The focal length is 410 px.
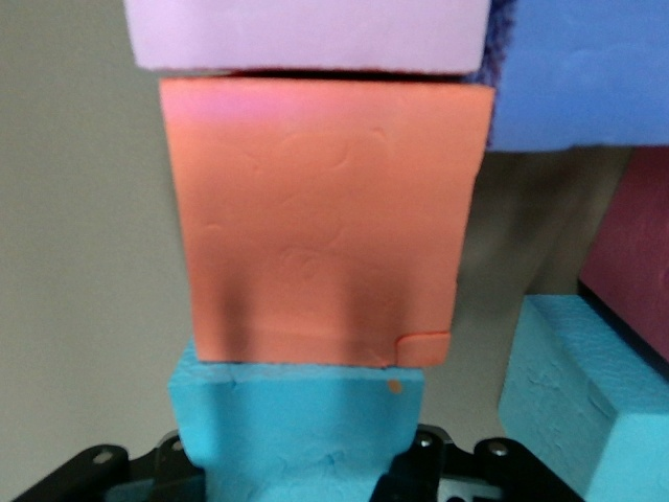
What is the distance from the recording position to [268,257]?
80mm

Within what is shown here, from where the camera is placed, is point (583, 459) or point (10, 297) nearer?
point (583, 459)

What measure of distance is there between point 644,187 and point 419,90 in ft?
0.340

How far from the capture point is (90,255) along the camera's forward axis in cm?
15.3

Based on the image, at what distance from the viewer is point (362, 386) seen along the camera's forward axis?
93 mm

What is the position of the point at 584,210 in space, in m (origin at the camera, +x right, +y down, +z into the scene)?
(0.088, -0.015, 0.142)

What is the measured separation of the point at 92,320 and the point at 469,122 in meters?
0.165

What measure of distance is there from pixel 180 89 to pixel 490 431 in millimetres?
191

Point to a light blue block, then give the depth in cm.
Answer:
[304,418], 9.7 cm

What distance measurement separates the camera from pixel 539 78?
69 mm

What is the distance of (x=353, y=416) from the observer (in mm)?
97

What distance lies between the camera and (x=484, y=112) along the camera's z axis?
68 millimetres

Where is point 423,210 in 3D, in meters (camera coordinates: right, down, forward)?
(0.016, -0.008, 0.076)

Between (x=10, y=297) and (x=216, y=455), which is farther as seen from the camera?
(x=10, y=297)

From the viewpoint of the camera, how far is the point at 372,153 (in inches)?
2.81

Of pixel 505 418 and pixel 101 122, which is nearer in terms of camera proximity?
pixel 101 122

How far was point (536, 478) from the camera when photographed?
9.5cm

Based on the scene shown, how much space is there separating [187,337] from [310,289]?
0.105 meters
